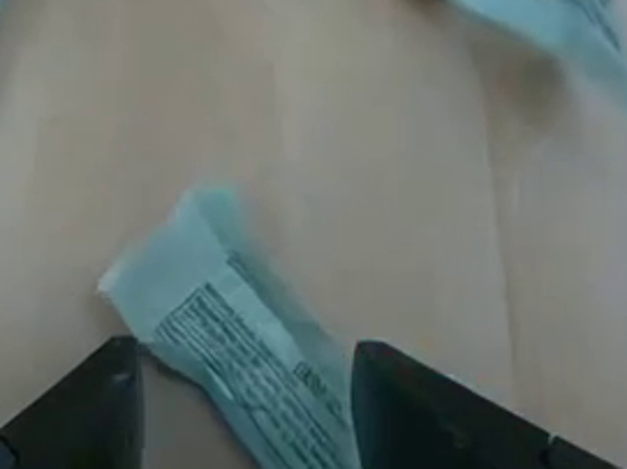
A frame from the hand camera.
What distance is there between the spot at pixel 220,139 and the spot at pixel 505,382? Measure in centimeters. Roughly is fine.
6 cm
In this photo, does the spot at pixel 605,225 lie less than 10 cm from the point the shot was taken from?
no
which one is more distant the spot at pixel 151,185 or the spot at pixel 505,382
the spot at pixel 505,382
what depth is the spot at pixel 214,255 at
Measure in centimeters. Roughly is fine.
12 cm
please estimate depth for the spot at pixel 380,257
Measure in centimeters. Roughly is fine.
13 cm
